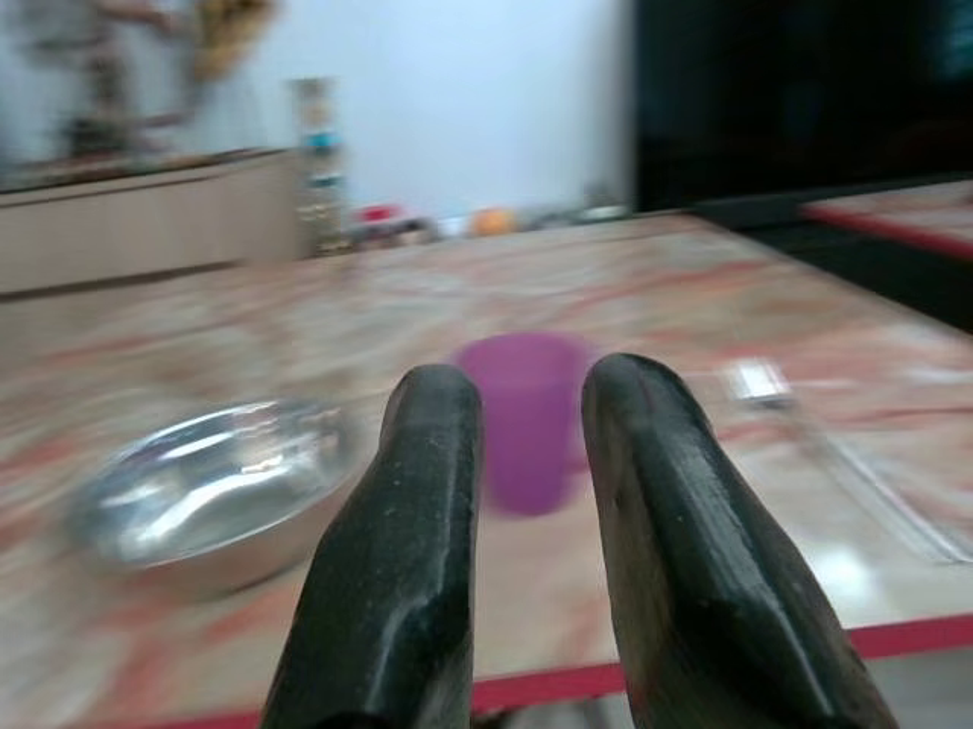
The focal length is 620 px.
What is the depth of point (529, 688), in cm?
22.2
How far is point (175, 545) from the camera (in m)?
0.302
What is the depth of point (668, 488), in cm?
6.6
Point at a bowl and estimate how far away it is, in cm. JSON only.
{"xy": [215, 486], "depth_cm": 33.3}
